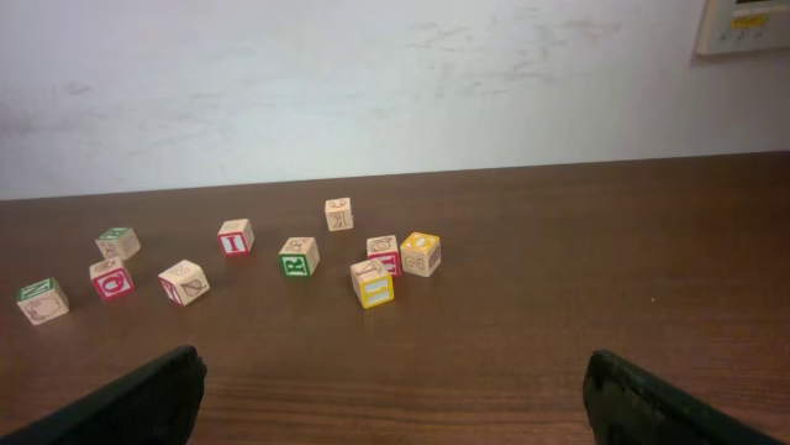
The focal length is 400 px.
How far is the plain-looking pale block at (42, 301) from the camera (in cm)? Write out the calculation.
True span ≈ 3.8 cm
Opposite edges: (35, 283), (50, 319)
Apparent span = √((50 − 35)² + (319 − 283)²) = 39 px
Distance = focal length × true span ÷ apparent span = 400 × 3.8 ÷ 39 = 39.0 cm
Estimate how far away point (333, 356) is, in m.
0.322
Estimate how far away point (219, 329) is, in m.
0.363
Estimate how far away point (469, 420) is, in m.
0.262
